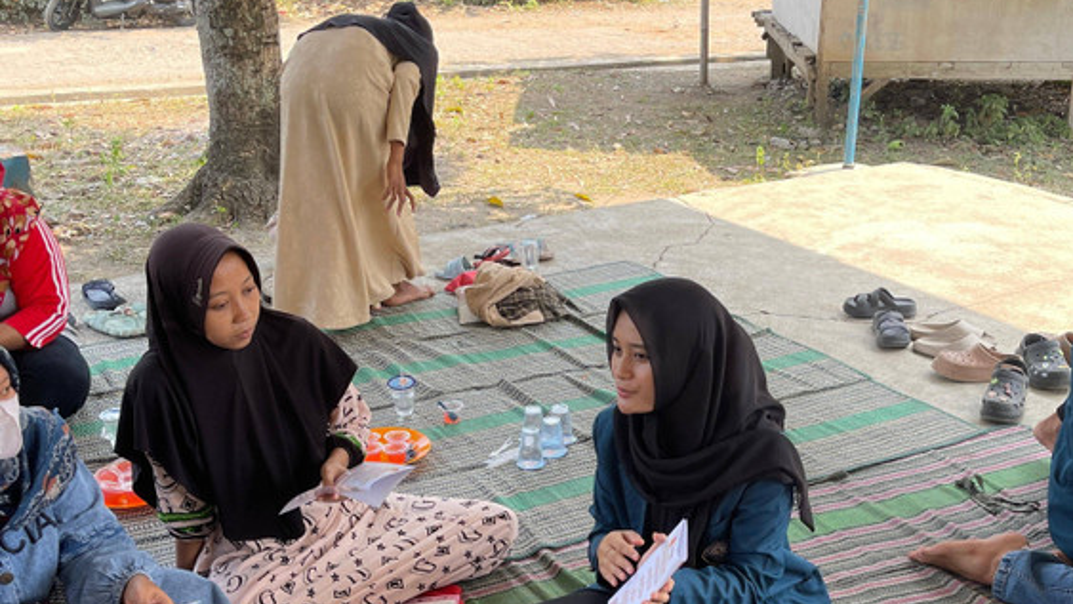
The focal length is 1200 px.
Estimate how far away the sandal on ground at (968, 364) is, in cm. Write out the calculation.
Endpoints: (937, 375), (1005, 355)
Real size ~ 27.5 cm
Size in pixels = sqrt((1005 - 937)**2 + (375 - 355)**2) = 71 px
Depth = focal length * real size / size in pixels = 1200 * 27.5 / 71 = 464.8 cm
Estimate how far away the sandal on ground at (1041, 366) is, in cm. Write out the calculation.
Endpoints: (1044, 335), (1044, 392)
Real size ~ 21.7 cm
Size in pixels = 392 - 335 = 57 px
Depth = focal length * real size / size in pixels = 1200 * 21.7 / 57 = 456.8 cm
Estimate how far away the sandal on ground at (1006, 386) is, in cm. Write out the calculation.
Endpoints: (1010, 354), (1000, 425)
Real size ~ 26.1 cm
Size in pixels = sqrt((1010 - 1000)**2 + (425 - 354)**2) = 72 px
Depth = focal length * real size / size in pixels = 1200 * 26.1 / 72 = 435.0 cm
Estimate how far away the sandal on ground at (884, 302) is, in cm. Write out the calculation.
Endpoints: (842, 304), (916, 303)
Real size ~ 32.3 cm
Size in pixels = sqrt((916 - 842)**2 + (304 - 303)**2) = 74 px
Depth = focal length * real size / size in pixels = 1200 * 32.3 / 74 = 523.8 cm
